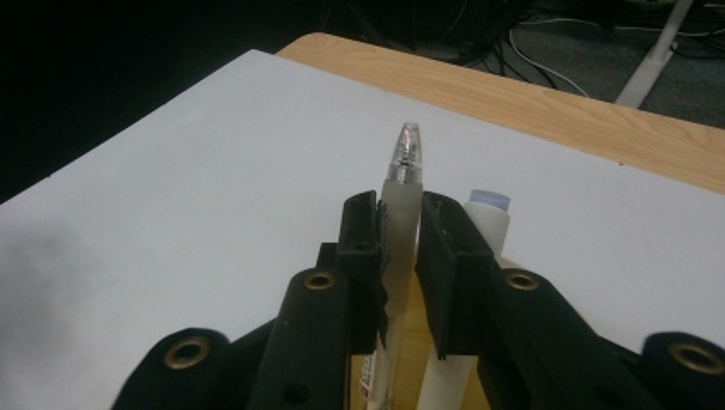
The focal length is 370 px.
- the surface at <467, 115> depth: 0.34 m
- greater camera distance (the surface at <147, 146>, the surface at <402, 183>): the surface at <147, 146>
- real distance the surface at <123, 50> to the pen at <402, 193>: 0.75 m
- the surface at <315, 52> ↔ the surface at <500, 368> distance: 0.46 m
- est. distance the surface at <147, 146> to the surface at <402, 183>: 0.33 m
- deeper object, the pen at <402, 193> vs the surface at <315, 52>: the surface at <315, 52>
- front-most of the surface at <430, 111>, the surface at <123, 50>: the surface at <430, 111>
